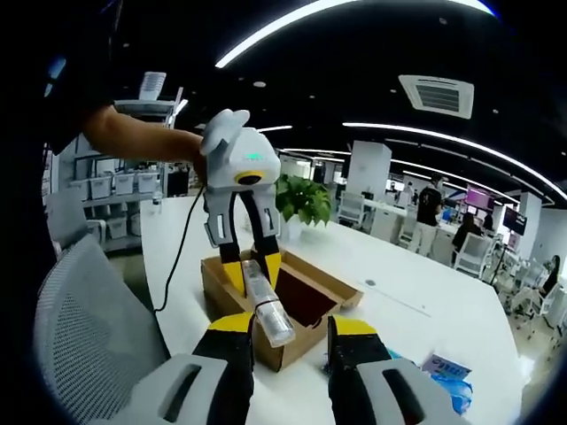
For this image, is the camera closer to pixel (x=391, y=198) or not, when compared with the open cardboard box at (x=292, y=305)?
no
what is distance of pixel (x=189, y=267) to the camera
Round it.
0.51 meters
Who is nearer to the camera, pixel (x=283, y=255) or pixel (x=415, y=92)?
pixel (x=283, y=255)
